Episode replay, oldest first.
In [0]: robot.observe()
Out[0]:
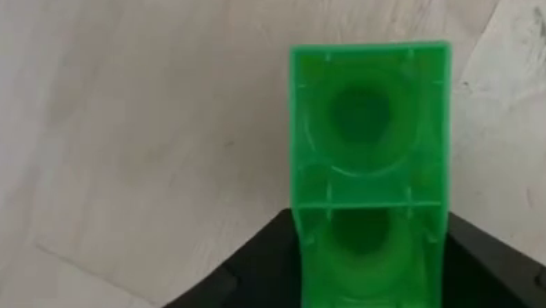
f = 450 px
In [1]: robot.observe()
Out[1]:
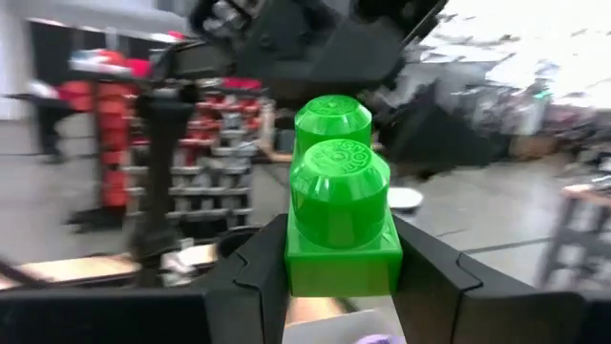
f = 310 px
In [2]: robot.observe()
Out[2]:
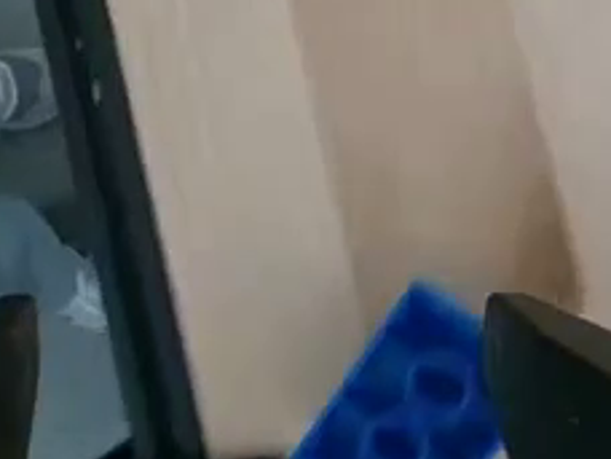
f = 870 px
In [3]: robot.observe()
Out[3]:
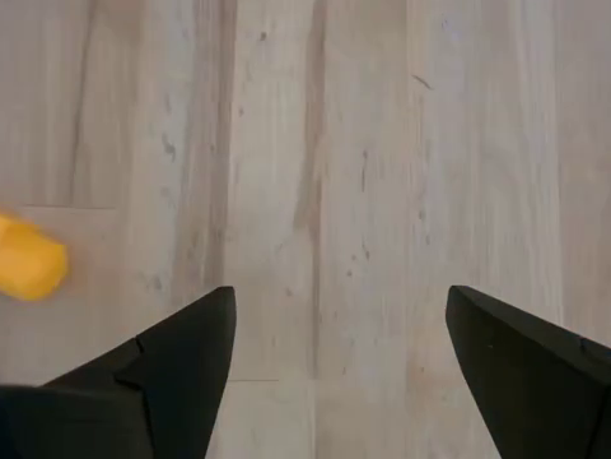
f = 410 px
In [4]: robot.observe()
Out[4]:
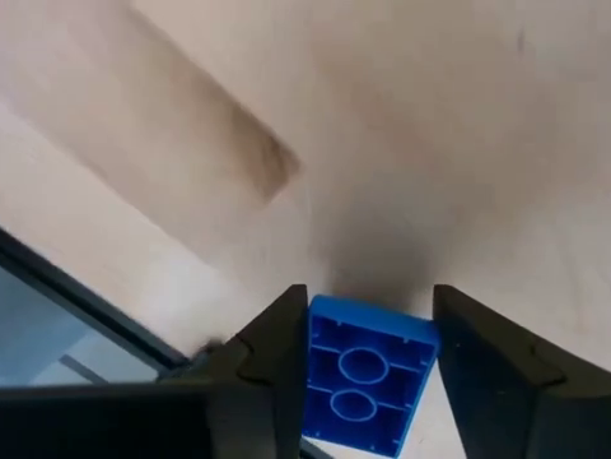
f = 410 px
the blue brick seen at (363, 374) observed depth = 102 mm
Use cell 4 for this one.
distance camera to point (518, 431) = 61 mm
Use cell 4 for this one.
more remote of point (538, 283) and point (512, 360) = point (538, 283)
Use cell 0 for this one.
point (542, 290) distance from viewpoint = 61 mm
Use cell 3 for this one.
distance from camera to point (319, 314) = 206 mm
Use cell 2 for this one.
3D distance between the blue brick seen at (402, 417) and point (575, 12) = 92 mm
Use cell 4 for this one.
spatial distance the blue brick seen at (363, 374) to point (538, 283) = 53 mm
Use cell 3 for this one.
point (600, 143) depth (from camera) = 245 mm
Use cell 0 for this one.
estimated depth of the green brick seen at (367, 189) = 91 mm
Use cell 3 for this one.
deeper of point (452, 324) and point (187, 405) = point (452, 324)
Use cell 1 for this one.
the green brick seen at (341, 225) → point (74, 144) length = 2837 mm
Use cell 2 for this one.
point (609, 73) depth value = 191 mm
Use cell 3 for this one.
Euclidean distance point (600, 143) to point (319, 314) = 197 mm
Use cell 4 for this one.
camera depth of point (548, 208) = 95 mm
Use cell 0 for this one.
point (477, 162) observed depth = 118 mm
